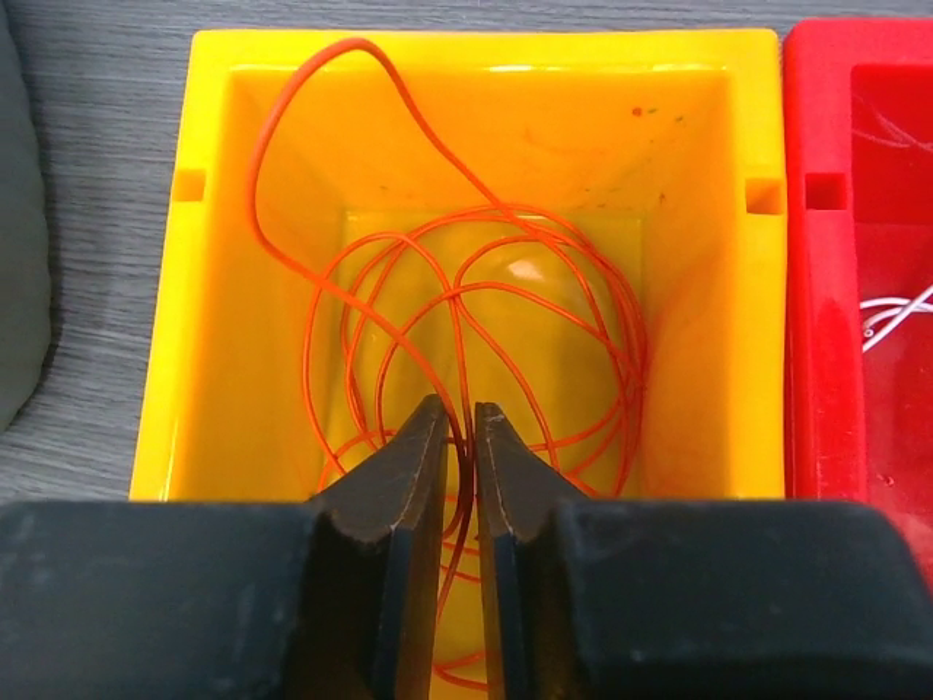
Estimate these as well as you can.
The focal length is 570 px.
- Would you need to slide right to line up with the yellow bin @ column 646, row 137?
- Yes.
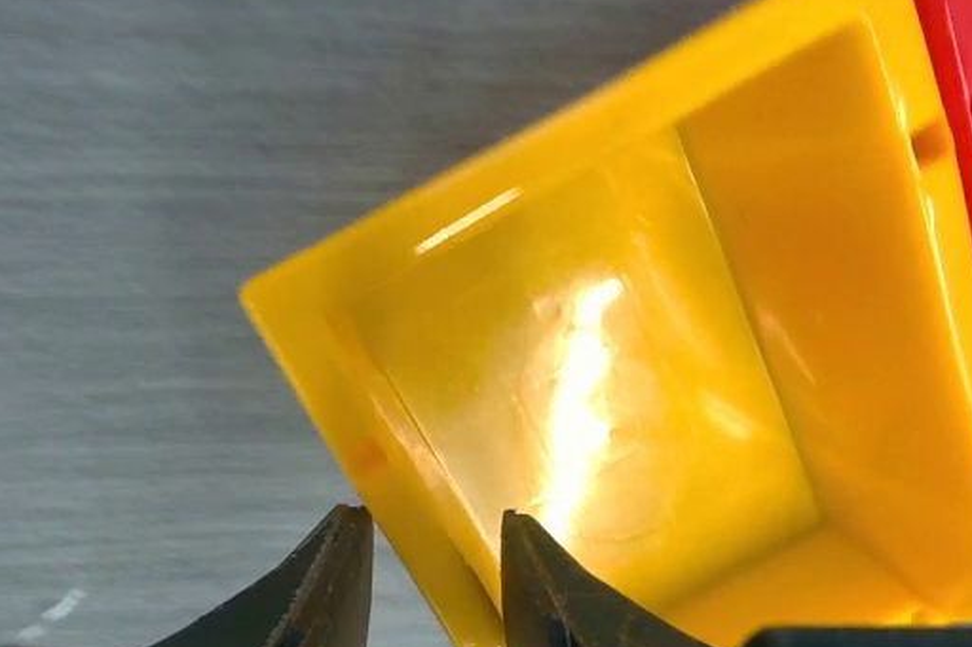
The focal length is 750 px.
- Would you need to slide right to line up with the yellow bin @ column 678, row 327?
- Yes.
